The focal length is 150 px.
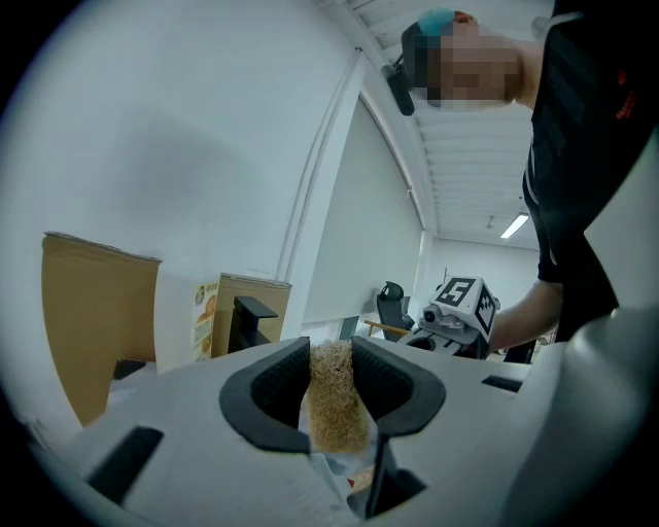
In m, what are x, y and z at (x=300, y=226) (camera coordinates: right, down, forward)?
(-0.089, -0.107, 0.476)

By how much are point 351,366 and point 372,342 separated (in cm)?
2.4

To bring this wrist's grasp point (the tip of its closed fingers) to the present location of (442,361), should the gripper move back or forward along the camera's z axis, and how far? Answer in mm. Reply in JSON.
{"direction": "back", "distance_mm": 54}

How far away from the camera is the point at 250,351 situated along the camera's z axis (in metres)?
0.07

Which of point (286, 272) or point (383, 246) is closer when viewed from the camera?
point (286, 272)

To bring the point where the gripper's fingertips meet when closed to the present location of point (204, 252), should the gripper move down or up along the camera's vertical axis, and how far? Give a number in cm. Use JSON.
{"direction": "up", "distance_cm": 7.2}

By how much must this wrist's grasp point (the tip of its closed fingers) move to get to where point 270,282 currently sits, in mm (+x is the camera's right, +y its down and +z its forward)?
(-166, 5, 296)

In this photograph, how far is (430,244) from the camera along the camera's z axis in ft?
11.05

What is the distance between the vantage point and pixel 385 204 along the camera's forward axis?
4.664 ft

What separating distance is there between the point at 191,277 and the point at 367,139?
1443 millimetres

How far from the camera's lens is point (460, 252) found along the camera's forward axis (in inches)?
126.92

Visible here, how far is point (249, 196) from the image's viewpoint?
0.36m

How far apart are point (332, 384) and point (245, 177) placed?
44.4 cm

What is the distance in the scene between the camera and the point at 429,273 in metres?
3.45

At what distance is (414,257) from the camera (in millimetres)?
2628

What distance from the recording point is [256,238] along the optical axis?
0.39m

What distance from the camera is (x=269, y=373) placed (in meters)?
0.06

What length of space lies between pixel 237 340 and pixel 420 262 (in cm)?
373.1

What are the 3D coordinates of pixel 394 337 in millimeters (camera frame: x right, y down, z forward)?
(525, 604, 1108)

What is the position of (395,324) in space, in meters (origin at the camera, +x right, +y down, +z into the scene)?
(0.634, 0.601, 1.340)

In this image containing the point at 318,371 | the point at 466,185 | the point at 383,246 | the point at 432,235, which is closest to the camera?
the point at 318,371

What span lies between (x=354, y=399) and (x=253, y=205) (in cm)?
43.2

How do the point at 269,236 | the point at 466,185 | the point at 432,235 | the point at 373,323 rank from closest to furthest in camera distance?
the point at 269,236
the point at 373,323
the point at 466,185
the point at 432,235

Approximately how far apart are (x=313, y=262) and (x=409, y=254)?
2236 mm

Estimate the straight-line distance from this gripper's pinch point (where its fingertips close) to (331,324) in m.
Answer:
1.21

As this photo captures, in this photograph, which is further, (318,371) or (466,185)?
(466,185)

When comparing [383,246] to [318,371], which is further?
[383,246]
